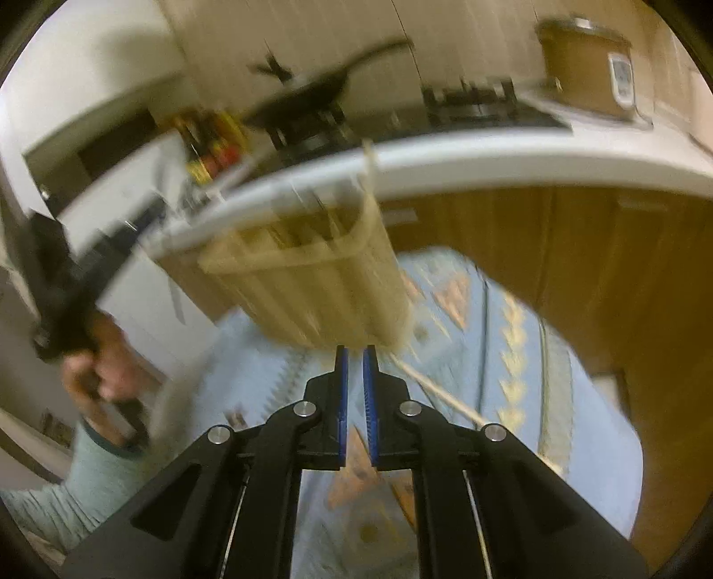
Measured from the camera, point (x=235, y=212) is 0.458 m away.
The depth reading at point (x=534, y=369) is 0.199 m.
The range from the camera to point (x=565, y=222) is 0.335 m.
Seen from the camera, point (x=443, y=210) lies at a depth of 0.385 m.
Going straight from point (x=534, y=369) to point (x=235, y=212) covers 0.507 m.
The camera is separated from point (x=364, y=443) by 0.219 m.
